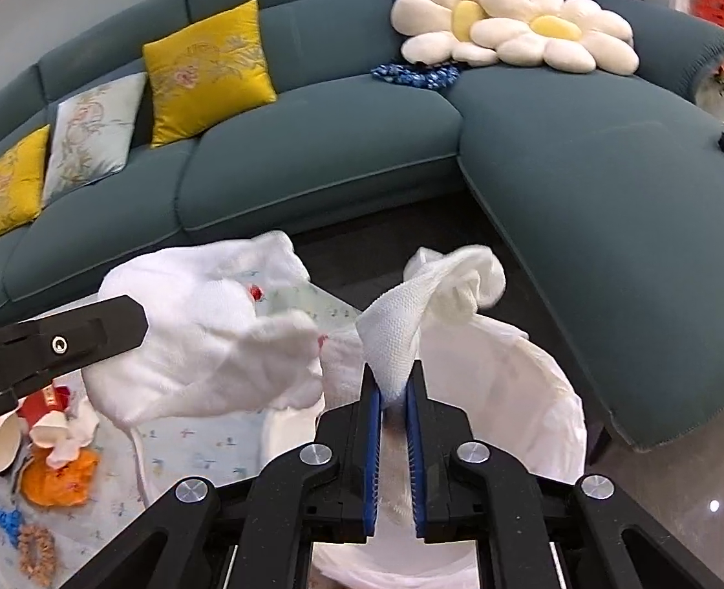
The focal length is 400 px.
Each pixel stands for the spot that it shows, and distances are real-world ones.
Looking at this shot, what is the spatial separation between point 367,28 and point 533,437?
128.4 cm

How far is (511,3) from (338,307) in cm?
112.3

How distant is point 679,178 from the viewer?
0.479 m

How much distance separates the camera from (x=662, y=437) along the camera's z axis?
35.0cm

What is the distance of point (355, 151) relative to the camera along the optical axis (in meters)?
0.838

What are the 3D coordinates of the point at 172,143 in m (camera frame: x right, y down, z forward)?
(-0.587, -0.449, 1.065)

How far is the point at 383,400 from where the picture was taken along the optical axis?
107 mm

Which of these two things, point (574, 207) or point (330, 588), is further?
point (574, 207)

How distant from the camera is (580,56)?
0.818 metres

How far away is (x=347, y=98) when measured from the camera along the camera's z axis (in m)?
0.940

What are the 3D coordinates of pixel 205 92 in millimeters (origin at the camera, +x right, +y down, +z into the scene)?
(-472, -581, 1008)

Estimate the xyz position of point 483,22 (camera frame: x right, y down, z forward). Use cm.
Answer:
(36.6, -85.1, 100.8)

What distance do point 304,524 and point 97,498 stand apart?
15.69 inches

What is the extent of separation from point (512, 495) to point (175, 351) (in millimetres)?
116

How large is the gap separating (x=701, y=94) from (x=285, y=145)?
125.5 centimetres

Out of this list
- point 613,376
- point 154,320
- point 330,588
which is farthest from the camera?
point 613,376

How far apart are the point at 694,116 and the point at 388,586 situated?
1037 millimetres

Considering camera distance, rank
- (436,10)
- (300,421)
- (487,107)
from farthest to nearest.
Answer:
(436,10) > (487,107) > (300,421)

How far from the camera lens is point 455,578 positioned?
0.202 m

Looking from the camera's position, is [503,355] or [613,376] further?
[613,376]

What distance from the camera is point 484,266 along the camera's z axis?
15.4 cm

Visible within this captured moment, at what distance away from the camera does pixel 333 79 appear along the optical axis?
1151 mm

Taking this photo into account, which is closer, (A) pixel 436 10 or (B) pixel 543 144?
(B) pixel 543 144
